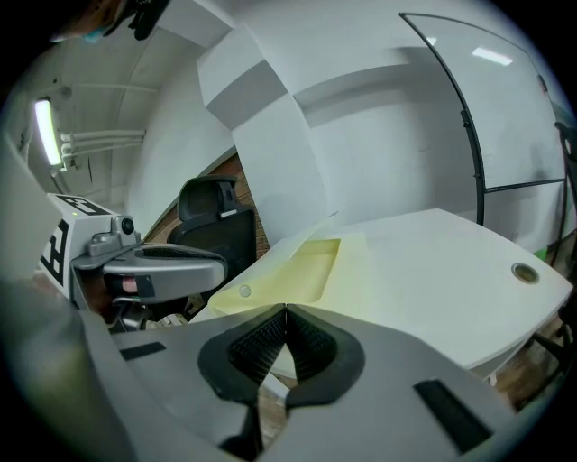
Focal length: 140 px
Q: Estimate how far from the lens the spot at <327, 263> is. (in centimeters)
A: 35.5
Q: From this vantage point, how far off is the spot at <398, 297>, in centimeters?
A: 17.7
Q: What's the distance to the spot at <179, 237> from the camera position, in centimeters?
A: 39.0
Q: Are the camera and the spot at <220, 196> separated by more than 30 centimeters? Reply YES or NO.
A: YES.
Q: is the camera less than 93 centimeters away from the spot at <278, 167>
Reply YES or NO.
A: YES.
